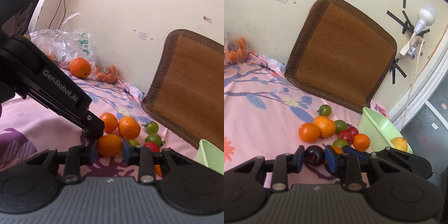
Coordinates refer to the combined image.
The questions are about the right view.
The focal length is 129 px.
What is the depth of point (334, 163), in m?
0.108
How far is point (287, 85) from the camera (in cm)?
32.0
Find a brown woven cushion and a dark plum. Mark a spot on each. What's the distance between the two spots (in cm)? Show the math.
Brown woven cushion: pixel (341, 57), depth ~ 39.1 cm
Dark plum: pixel (314, 155), depth ~ 14.5 cm
Gap across the image ~ 26.2 cm
Depth gap = 39.1 - 14.5 = 24.6 cm
Total distance = sqrt(gap across the image**2 + depth gap**2) = sqrt(26.2**2 + 24.6**2) = 35.9 cm
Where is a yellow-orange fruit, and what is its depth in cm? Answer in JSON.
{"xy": [399, 143], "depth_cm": 29.6}
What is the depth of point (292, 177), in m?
0.138
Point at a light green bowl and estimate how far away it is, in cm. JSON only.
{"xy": [375, 125], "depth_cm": 27.8}
